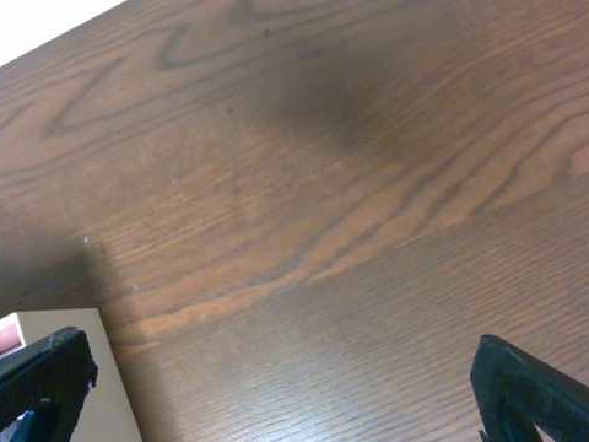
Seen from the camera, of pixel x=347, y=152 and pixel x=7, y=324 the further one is pixel x=347, y=152.
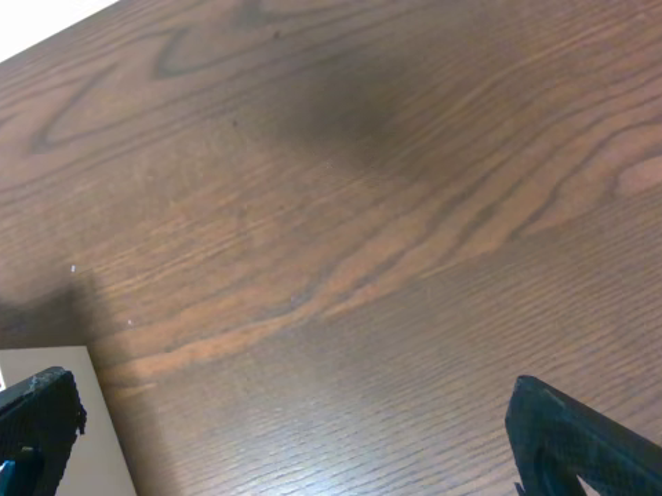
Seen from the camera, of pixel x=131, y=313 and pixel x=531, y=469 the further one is pixel x=131, y=313.
